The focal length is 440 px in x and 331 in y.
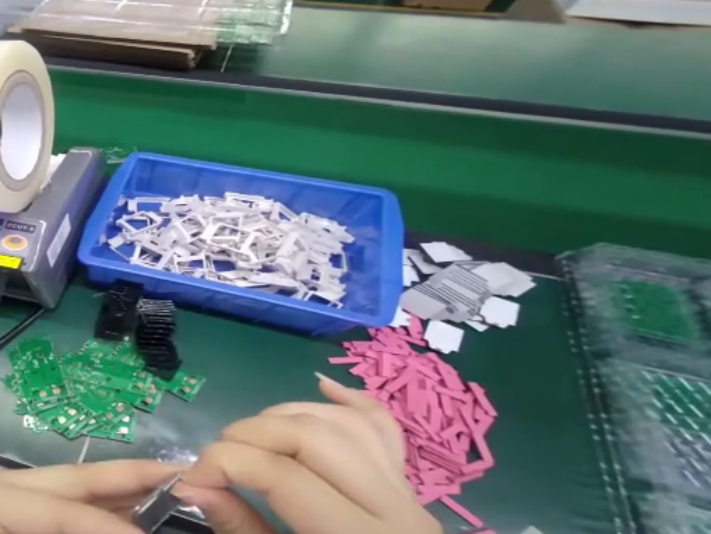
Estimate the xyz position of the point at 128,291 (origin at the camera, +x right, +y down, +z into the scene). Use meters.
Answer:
(-0.165, 0.031, 0.366)

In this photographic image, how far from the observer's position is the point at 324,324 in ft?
1.43

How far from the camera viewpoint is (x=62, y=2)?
1.941ft

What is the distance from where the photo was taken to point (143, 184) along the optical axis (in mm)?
452

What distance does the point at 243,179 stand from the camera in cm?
46.5

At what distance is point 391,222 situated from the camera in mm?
477

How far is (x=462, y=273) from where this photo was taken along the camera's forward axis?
540mm

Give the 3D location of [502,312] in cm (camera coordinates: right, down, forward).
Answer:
(10.8, 5.2, 54.0)

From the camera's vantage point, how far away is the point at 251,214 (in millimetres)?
467

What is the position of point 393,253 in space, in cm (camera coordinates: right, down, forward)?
(2.8, -1.5, 45.2)

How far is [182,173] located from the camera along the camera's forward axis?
1.489ft

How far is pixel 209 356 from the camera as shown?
423 mm
